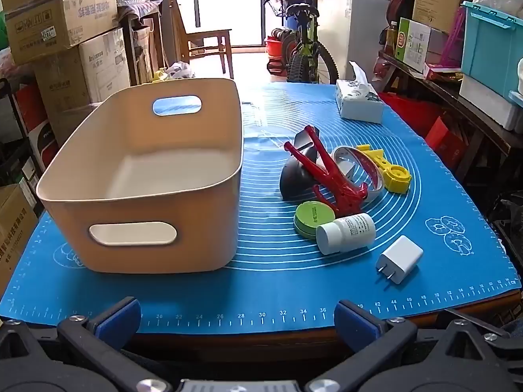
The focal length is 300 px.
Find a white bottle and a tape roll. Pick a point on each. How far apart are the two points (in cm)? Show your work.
White bottle: pixel (345, 233), depth ≈ 29.4 cm
Tape roll: pixel (359, 158), depth ≈ 40.5 cm
Gap across the image ≈ 12.8 cm
Depth gap = 40.5 - 29.4 = 11.1 cm
Total distance = √(gap across the image² + depth gap²) = √(12.8² + 11.1²) = 16.9 cm
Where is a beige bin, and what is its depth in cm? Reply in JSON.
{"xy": [119, 206], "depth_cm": 21.3}
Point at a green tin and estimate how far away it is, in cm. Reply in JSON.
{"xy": [312, 217], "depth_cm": 33.1}
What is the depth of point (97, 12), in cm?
81.8
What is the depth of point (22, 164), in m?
0.933
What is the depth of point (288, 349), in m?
0.260
